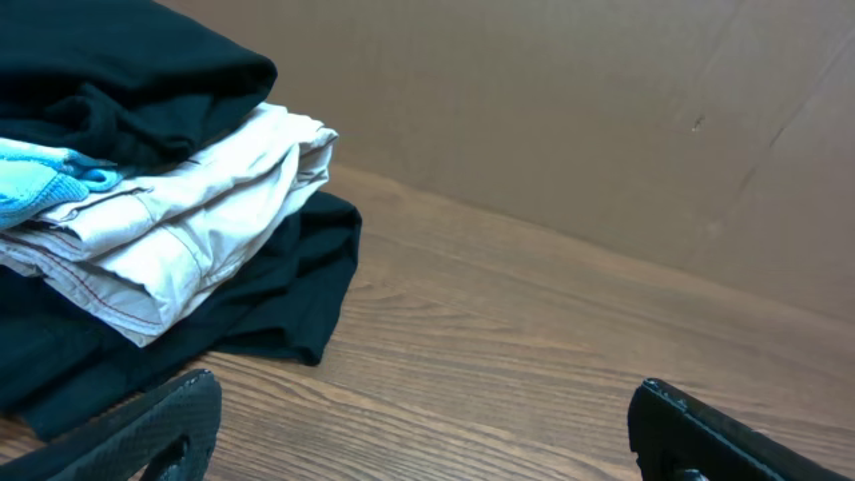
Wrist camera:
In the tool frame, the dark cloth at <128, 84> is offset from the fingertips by 163 mm left, 46 mm up and 176 mm forward.
